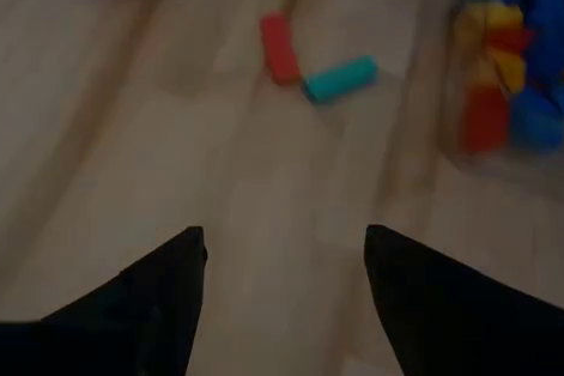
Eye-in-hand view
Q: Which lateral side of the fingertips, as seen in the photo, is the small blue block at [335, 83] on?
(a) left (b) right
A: (b) right
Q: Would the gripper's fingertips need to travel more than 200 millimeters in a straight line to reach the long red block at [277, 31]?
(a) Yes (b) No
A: (a) Yes
